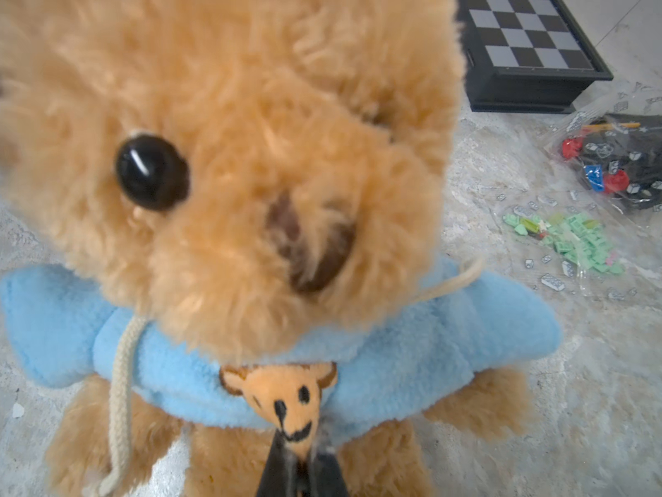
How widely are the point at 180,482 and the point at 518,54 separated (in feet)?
1.475

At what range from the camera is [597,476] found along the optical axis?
205 mm

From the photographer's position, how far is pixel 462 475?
0.607 ft

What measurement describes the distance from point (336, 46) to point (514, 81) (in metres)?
0.333

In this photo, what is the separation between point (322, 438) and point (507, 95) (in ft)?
1.218

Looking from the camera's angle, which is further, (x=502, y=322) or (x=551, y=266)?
(x=551, y=266)

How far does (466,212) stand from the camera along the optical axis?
0.275 m

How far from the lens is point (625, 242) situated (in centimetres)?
29.9

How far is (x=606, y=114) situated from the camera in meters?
0.339

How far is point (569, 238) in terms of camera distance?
280 mm

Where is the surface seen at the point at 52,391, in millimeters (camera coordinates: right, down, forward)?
(-176, 84, 149)

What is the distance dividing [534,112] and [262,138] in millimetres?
395

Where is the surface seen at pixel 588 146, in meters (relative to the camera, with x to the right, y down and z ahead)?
(0.243, -0.090, 0.312)

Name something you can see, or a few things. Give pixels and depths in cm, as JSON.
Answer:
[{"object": "stretchy hoodie", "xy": [178, 366], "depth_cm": 8.3}]

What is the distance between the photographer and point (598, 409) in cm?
22.5

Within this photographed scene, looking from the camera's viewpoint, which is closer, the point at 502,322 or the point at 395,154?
the point at 395,154

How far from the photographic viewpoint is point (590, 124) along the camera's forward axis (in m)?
0.330

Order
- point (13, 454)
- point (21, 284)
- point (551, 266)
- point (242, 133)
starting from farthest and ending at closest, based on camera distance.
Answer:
1. point (551, 266)
2. point (13, 454)
3. point (21, 284)
4. point (242, 133)
